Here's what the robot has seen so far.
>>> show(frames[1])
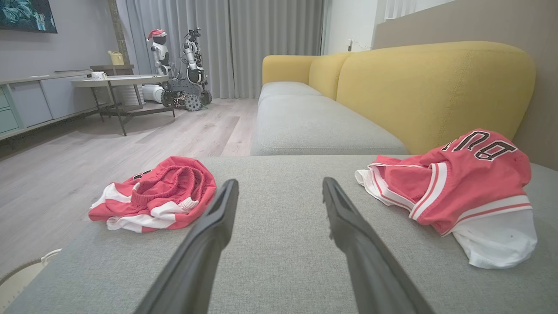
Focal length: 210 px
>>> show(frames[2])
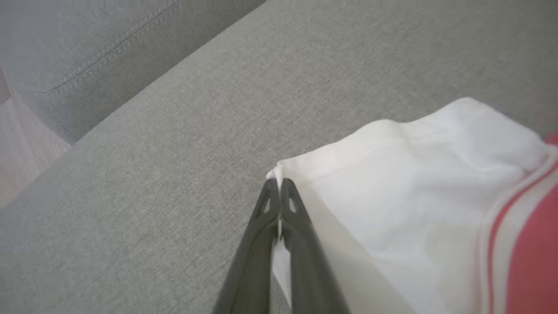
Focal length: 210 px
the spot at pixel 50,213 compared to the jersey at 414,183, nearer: the jersey at 414,183
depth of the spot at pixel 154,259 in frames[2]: 0.12 m
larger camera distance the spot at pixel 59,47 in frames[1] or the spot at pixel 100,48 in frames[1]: the spot at pixel 100,48 in frames[1]
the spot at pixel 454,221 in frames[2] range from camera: 0.10 m
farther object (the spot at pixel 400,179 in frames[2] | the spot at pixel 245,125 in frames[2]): the spot at pixel 245,125 in frames[2]
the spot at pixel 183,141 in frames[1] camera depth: 1.71 m
